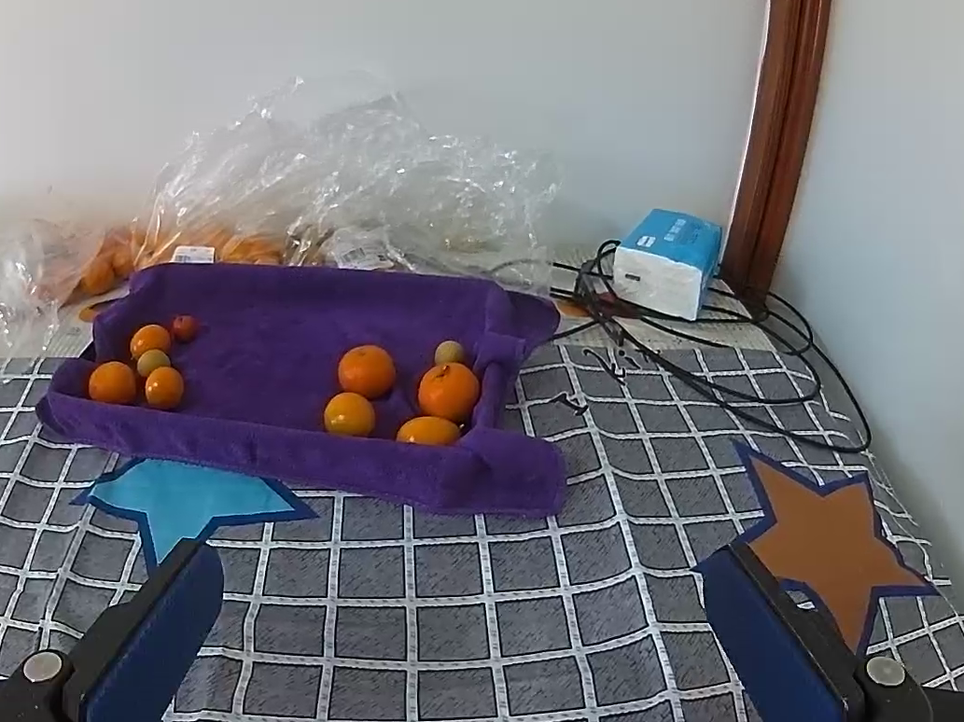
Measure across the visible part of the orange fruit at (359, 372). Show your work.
True size ≈ 4.1 cm
Opposite edges: (338, 372), (395, 372)
Size in pixels = 395 − 338 = 57 px
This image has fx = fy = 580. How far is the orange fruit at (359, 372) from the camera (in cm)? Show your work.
Distance from the camera = focal length × true size / size in pixels = 580 × 4.1 / 57 = 41.7 cm
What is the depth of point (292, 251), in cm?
54.8
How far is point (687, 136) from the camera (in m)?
0.594
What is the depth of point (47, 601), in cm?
25.8
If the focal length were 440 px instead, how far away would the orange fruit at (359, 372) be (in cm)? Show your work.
Distance from the camera = focal length × true size / size in pixels = 440 × 4.1 / 57 = 31.6 cm
